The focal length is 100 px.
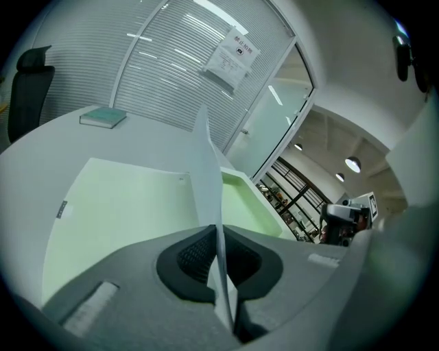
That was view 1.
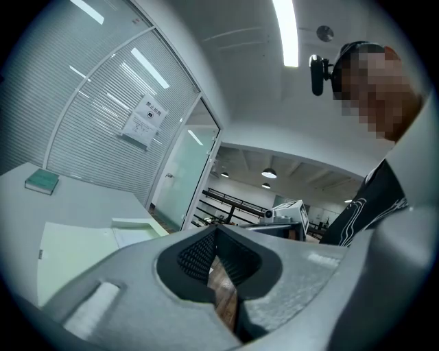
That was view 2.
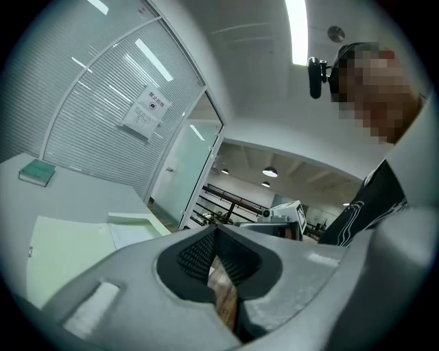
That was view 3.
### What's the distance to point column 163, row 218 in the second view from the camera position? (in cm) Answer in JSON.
{"answer_cm": 215.5}

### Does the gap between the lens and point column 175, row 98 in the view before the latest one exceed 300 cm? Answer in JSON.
{"answer": false}

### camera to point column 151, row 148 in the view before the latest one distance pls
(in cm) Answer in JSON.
{"answer_cm": 103.7}

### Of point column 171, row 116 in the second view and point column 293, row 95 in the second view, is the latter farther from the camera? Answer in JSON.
{"answer": true}

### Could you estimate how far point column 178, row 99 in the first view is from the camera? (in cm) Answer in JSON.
{"answer_cm": 66.7}

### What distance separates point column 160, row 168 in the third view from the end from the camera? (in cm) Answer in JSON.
{"answer_cm": 30.2}

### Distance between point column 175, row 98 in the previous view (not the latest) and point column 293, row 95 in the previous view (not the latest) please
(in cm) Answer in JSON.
{"answer_cm": 256.0}

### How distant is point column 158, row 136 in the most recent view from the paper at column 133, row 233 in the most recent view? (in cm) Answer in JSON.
{"answer_cm": 102.7}

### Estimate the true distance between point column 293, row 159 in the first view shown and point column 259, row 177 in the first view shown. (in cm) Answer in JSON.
{"answer_cm": 490.7}

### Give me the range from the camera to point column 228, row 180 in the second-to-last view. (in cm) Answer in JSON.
{"answer_cm": 682.7}

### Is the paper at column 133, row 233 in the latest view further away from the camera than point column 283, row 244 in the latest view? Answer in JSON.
{"answer": true}

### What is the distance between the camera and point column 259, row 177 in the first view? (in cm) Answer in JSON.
{"answer_cm": 183.5}

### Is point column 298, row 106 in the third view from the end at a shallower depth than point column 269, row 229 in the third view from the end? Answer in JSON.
{"answer": false}

